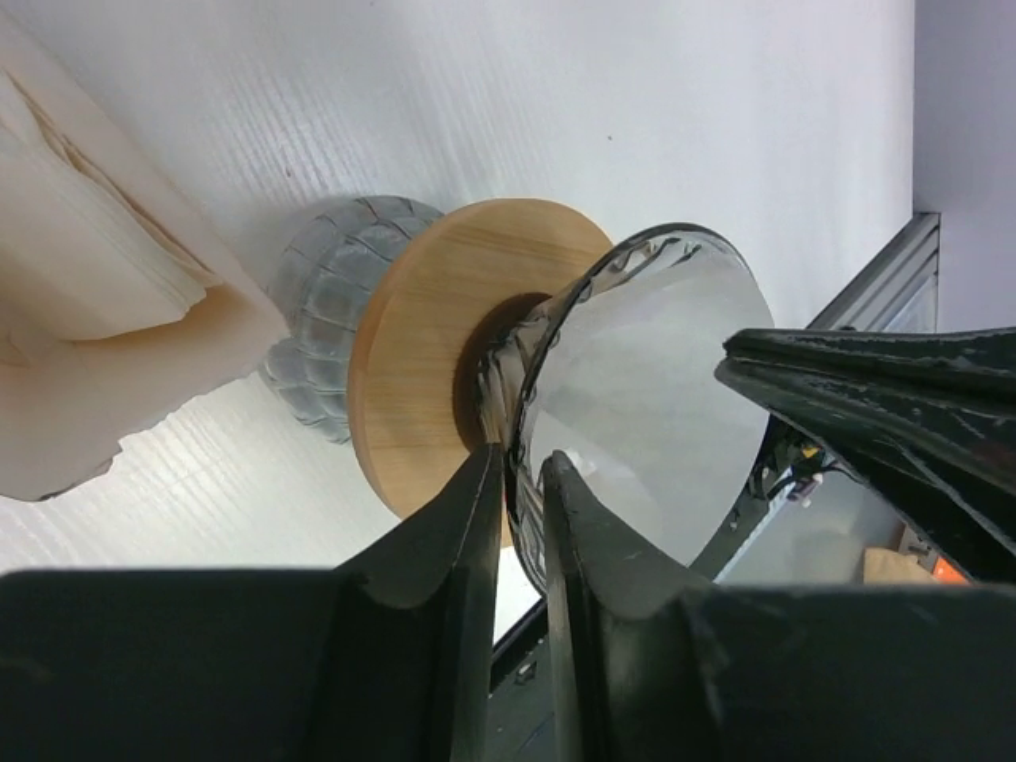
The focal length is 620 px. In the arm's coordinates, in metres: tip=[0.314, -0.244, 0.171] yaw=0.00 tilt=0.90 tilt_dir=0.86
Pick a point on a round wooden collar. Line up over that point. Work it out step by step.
Round wooden collar: at (416, 342)
Going straight down, the gripper lands at: (422, 418)
Error right in the image ≈ -0.001 m
Error up in the image ≈ 0.024 m
Image right, in the arm's axes = (cos(yaw), sin(yaw)) = (cos(0.00), sin(0.00)) = (1.000, 0.000)
Image up, in the arm's axes = (-sin(yaw), cos(yaw)) = (0.000, 1.000)
Move = error right × image right + error up × image up = -0.001 × (1.000, 0.000) + 0.024 × (0.000, 1.000) = (-0.001, 0.024) m
Target = tip + move = (0.314, -0.244) + (-0.001, 0.024) = (0.313, -0.220) m
Distance to move = √((-0.001)² + 0.024²) = 0.024 m
Lined up to begin with (within 0.02 m)? 0.024 ≥ 0.02, so no
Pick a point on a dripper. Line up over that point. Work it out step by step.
Dripper: at (635, 365)
Going straight down, the gripper lands at: (422, 418)
Error right in the image ≈ 0.035 m
Error up in the image ≈ 0.020 m
Image right, in the arm's axes = (cos(yaw), sin(yaw)) = (cos(0.00), sin(0.00)) = (1.000, 0.000)
Image up, in the arm's axes = (-sin(yaw), cos(yaw)) = (0.000, 1.000)
Move = error right × image right + error up × image up = 0.035 × (1.000, 0.000) + 0.020 × (0.000, 1.000) = (0.035, 0.020) m
Target = tip + move = (0.314, -0.244) + (0.035, 0.020) = (0.349, -0.224) m
Distance to move = √(0.035² + 0.020²) = 0.040 m
Lined up to begin with (within 0.02 m)? 0.040 ≥ 0.02, so no
